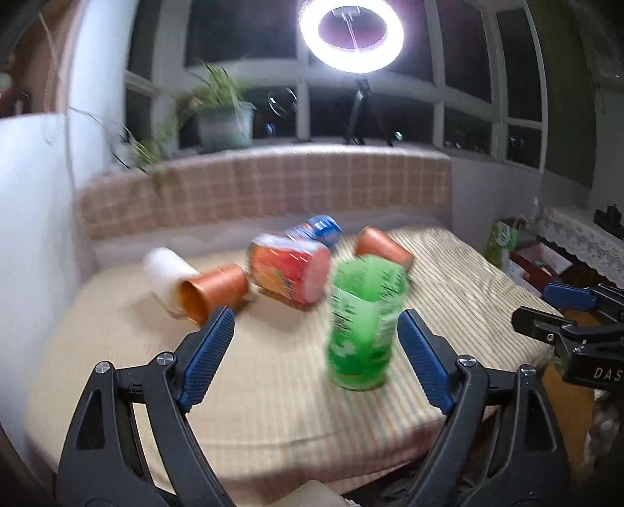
[request] Let me know whether pixel <285, 320> is farther from the camera than 18 cm.
[reply] Yes.
[request] what is distance of pixel <443, 374> to the camera
I need it in cm. Digits only.
[reply] 6.5
[request] Quick sanity check: pixel <273, 83> more than 40 cm out from the camera?
[reply] Yes.
[request] Seen from the camera, which is farther off, pixel <173, 236> or pixel <258, 243>?
[reply] pixel <173, 236>
[request] Find which of pixel <343, 309> and pixel <202, 305> lies farther from the camera.
[reply] pixel <202, 305>
[request] Compute the norm of the vector from pixel <343, 309> to pixel <273, 83>. I need it in cm. Digits only.
[reply] 116.4
